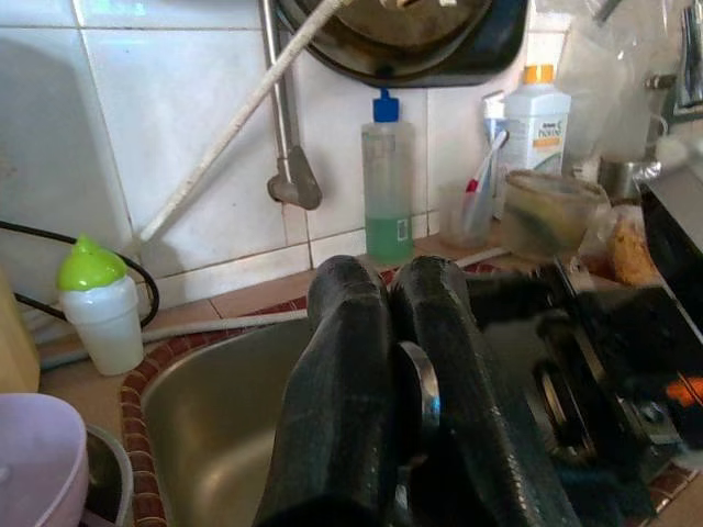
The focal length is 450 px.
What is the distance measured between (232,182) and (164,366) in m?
0.20

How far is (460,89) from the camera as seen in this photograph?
623 millimetres

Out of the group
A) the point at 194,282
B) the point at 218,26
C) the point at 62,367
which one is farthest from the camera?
the point at 194,282

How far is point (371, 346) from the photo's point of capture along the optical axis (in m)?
0.07

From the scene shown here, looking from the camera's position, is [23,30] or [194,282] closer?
[23,30]

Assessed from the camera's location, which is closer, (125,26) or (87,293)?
(87,293)

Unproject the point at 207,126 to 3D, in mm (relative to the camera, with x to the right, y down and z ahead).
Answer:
(-152, -141, 456)

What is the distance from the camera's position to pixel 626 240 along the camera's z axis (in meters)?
0.47

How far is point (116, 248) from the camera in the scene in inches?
17.36

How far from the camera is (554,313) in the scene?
164mm

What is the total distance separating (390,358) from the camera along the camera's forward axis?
0.214 ft

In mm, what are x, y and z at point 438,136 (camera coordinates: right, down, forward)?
(120, -179, 627)

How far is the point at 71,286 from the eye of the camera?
33.8cm

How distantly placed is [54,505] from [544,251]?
0.52 metres

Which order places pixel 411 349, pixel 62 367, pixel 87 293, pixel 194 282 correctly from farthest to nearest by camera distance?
pixel 194 282 → pixel 62 367 → pixel 87 293 → pixel 411 349

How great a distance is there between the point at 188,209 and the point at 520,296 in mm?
389

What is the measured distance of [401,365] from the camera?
65 mm

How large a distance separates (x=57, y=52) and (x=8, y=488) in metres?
0.34

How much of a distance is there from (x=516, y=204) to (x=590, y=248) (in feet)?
0.33

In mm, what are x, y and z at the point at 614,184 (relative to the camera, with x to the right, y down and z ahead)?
(467, -140, 788)

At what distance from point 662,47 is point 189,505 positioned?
0.76 meters

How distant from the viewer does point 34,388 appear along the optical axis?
1.056ft

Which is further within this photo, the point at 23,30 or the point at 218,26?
the point at 218,26
